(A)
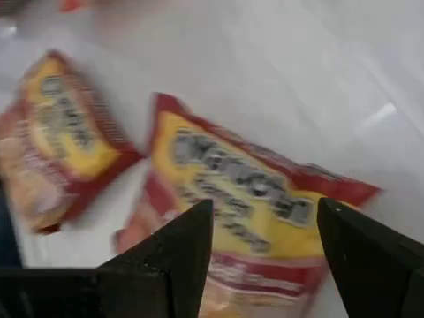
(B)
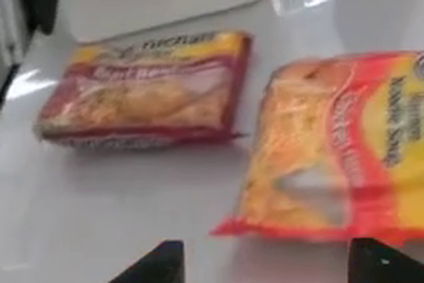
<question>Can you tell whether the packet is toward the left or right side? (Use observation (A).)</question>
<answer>Left</answer>
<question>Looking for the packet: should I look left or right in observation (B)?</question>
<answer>Left</answer>
